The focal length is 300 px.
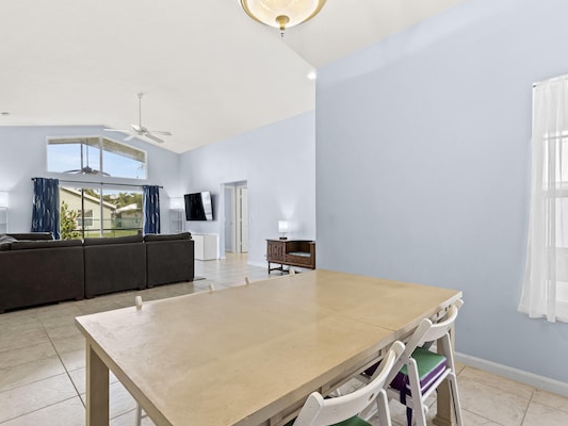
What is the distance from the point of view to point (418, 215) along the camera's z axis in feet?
8.83

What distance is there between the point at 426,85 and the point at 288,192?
4.15m

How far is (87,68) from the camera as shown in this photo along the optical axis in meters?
4.74

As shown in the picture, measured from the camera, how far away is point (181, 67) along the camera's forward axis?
186 inches

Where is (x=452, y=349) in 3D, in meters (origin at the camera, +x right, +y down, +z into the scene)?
(0.85, 0.69, 1.55)

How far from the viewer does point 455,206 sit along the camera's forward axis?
2.48 metres

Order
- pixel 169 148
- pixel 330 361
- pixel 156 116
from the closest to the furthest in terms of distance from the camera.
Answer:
pixel 330 361 → pixel 156 116 → pixel 169 148

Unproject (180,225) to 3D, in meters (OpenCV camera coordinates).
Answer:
(-3.50, 0.42, 10.16)

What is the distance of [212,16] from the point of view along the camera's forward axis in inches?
138

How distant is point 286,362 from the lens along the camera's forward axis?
87 cm

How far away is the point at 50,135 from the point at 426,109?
9285 mm

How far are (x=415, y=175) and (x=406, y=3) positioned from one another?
4.58 feet

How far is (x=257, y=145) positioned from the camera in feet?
24.1

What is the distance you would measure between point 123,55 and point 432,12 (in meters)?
4.06

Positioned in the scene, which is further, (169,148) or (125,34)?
(169,148)

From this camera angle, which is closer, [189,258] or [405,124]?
[405,124]

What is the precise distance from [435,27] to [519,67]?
764 mm

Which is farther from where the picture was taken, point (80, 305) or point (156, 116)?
point (156, 116)

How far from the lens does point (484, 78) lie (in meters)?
2.34

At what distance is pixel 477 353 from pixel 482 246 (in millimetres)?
821

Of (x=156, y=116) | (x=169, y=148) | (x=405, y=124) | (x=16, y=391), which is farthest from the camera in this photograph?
(x=169, y=148)

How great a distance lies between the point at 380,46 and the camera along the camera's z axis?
115 inches

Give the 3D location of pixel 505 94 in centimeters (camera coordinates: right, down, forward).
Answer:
(160, -86, 225)
